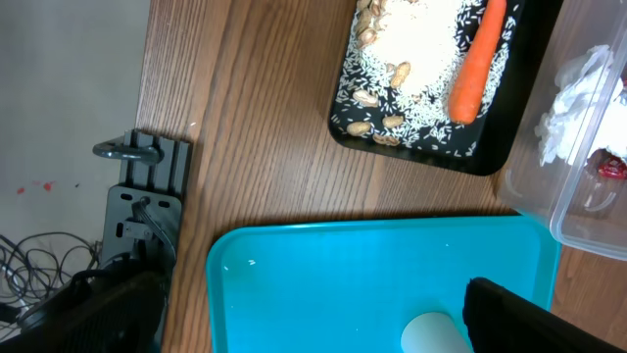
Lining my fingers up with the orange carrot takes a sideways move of 14.9 cm to the right.
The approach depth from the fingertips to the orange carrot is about 24.4 cm.
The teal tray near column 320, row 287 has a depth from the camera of 37.5 cm.
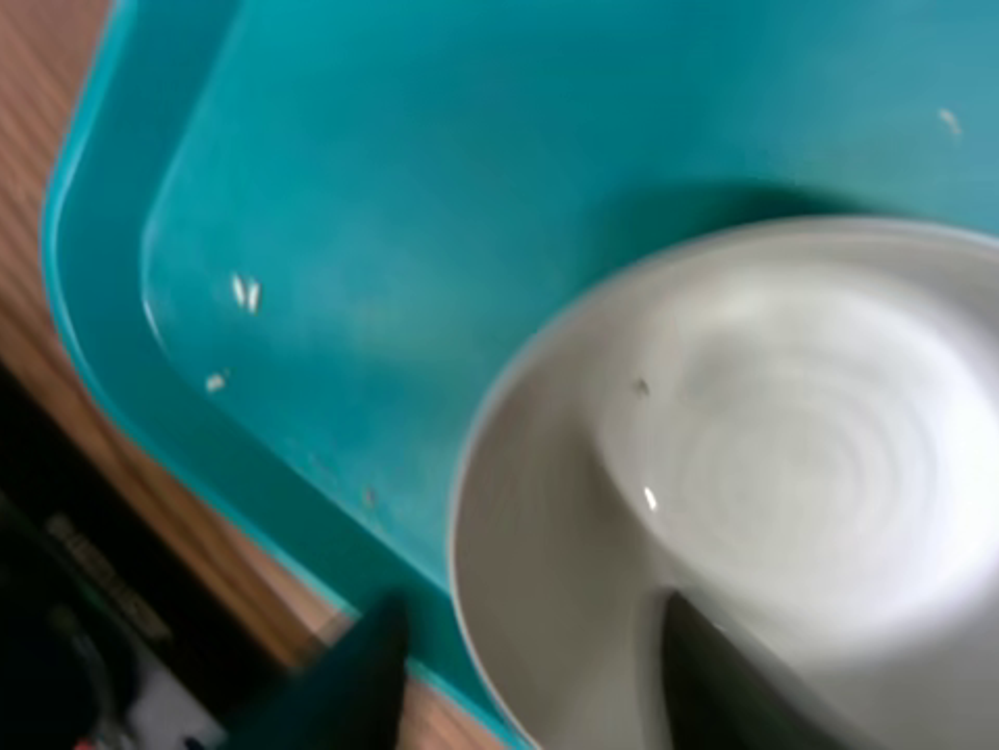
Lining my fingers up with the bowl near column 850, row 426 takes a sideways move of 6.2 cm to the right.
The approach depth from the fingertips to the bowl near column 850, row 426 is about 4.5 cm.
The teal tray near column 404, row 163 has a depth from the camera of 14.9 cm.
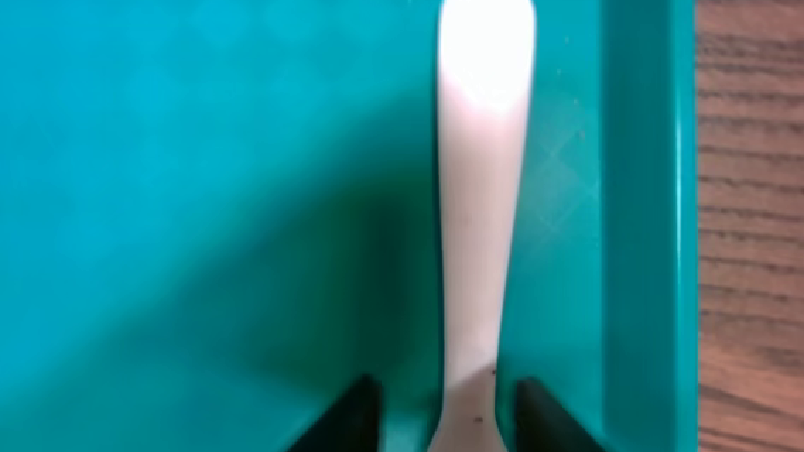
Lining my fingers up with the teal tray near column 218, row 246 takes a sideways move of 5.7 cm to the left.
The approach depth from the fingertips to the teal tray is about 3.1 cm.
